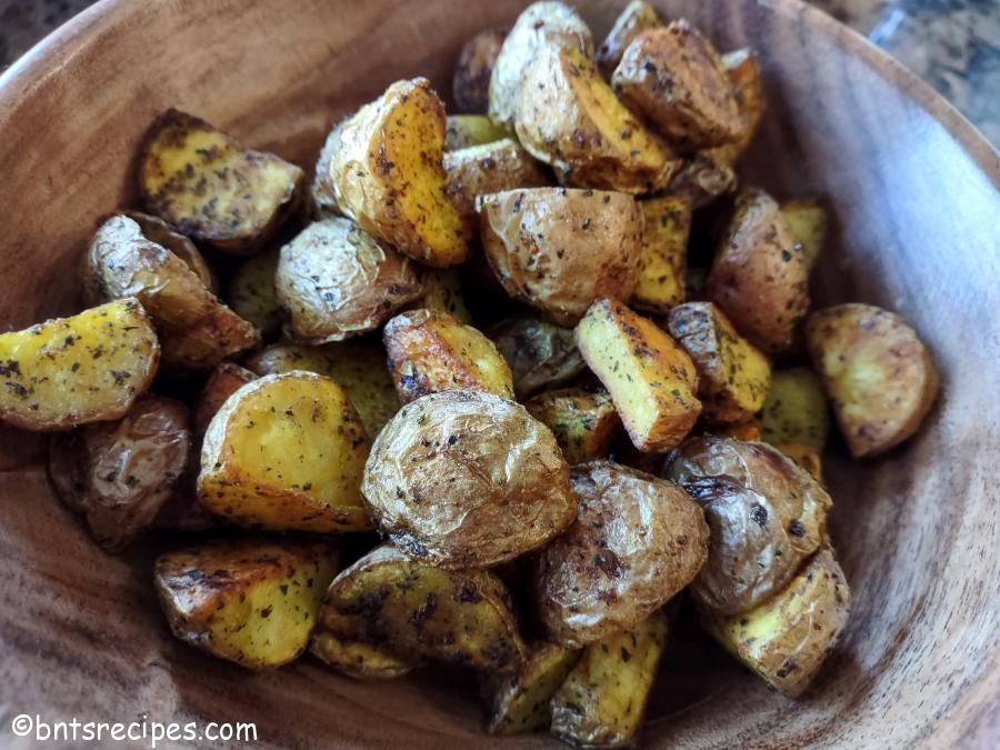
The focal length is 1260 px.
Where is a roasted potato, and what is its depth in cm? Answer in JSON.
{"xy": [468, 481], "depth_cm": 24.4}
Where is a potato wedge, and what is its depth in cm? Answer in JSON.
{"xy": [422, 611], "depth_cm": 26.1}
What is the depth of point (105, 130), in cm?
28.0
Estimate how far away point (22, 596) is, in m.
0.230
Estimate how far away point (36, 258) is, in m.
0.266
